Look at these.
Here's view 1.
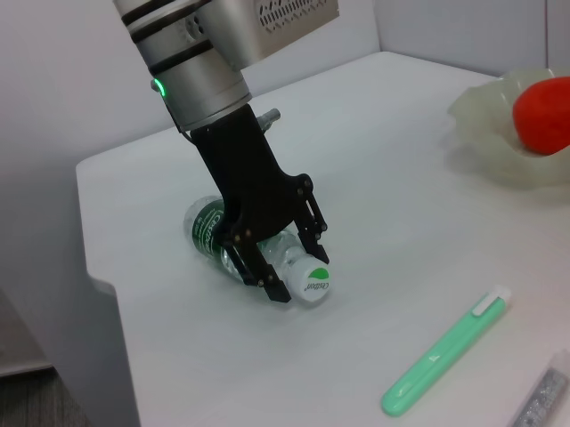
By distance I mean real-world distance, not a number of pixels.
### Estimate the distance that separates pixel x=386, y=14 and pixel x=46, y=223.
Estimated: 70.9 cm.

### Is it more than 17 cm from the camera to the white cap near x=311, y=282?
yep

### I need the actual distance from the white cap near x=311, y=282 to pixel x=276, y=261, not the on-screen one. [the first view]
3.4 cm or so.

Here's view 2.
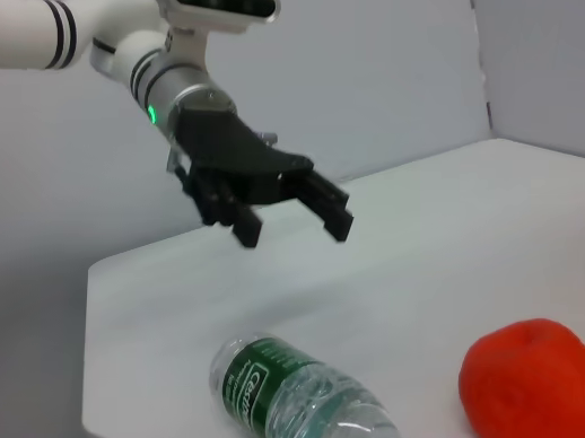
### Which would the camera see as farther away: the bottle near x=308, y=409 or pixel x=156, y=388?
Pixel x=156, y=388 is the more distant one.

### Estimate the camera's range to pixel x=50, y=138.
The depth is 84.9 cm.

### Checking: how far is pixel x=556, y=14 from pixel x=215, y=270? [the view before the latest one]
I'd say 50.9 cm.

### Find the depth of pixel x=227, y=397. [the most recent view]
Close to 43.7 cm.

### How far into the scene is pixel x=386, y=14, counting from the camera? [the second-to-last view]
I'd estimate 98.7 cm.

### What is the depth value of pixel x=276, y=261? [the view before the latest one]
About 43.2 cm from the camera.

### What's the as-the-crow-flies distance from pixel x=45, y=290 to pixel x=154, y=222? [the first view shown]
Straight line: 47.1 cm.

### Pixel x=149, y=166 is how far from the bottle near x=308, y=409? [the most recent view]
Looks like 57.9 cm.

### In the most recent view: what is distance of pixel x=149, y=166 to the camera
89.3 cm.

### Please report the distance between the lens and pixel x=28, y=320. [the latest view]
About 90.1 cm from the camera.

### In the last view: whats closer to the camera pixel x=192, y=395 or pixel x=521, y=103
That's pixel x=192, y=395.

